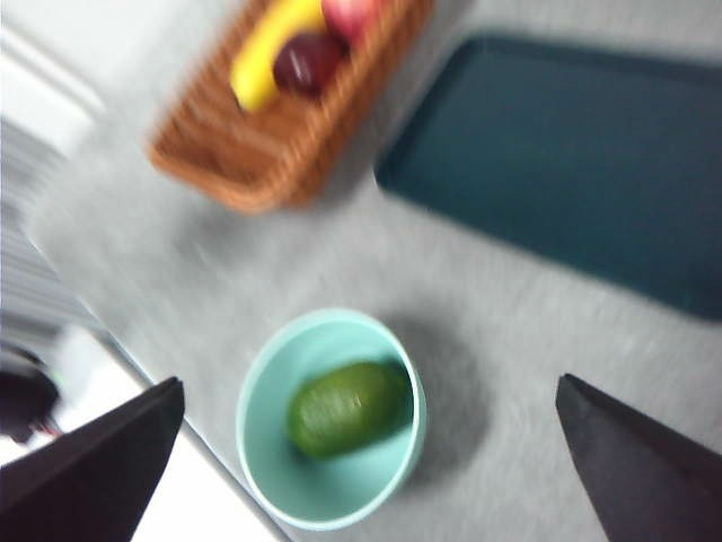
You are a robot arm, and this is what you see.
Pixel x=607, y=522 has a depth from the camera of 10.2 cm.
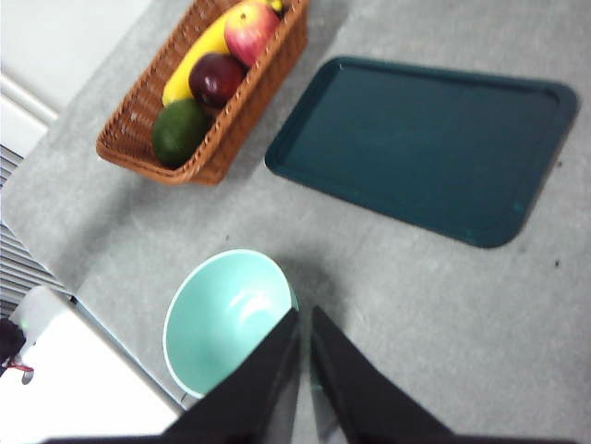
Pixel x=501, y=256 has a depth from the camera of 32.1 cm.
